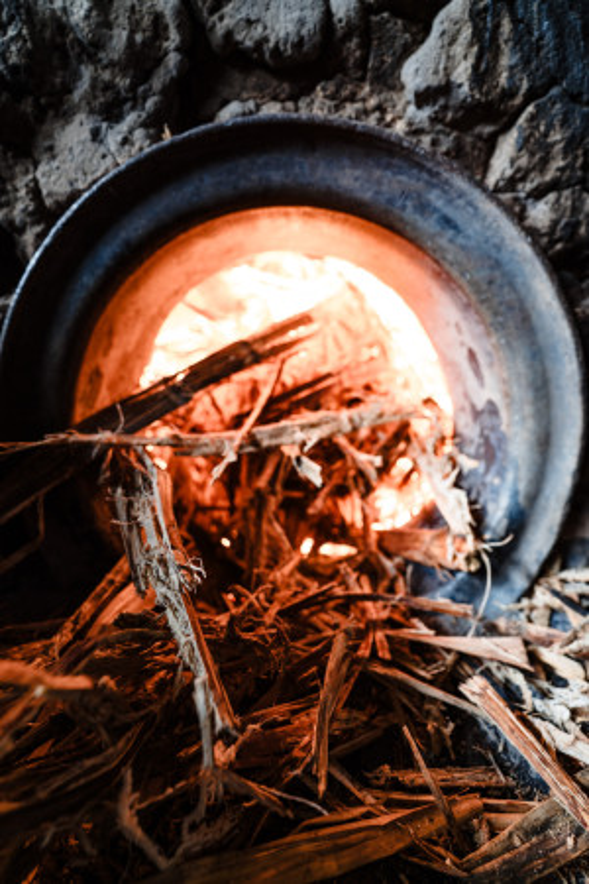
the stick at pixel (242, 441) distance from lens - 432 millimeters.
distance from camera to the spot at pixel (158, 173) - 369 millimeters.
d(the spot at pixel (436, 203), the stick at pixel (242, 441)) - 214 millimeters.
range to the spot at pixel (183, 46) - 368 millimeters.
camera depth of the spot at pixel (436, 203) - 374 millimeters.
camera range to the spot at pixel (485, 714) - 362 millimeters.
